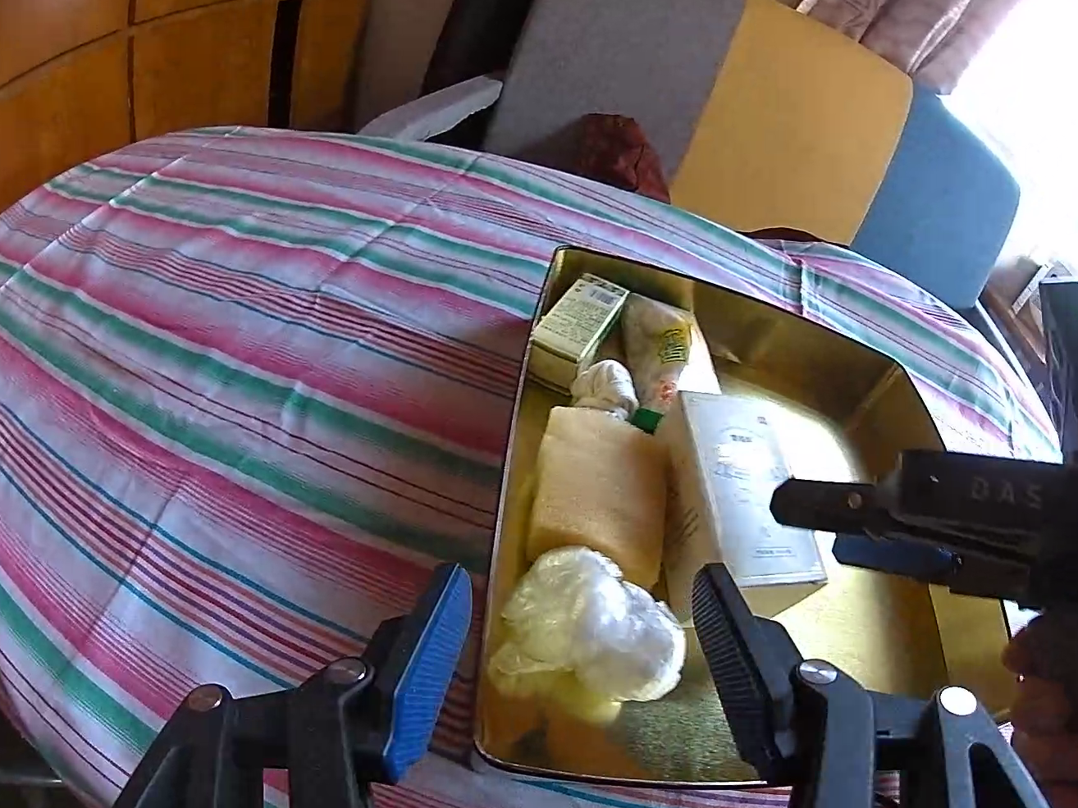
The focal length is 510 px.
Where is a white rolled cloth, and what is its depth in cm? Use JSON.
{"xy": [609, 387], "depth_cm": 25.0}
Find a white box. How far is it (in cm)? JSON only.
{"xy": [752, 498], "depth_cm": 19.2}
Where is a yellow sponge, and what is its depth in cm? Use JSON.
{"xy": [596, 498], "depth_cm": 19.8}
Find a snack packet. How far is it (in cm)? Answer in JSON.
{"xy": [662, 350], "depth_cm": 27.8}
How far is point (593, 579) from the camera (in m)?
0.171
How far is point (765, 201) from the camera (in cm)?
85.9
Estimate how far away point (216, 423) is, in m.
0.208
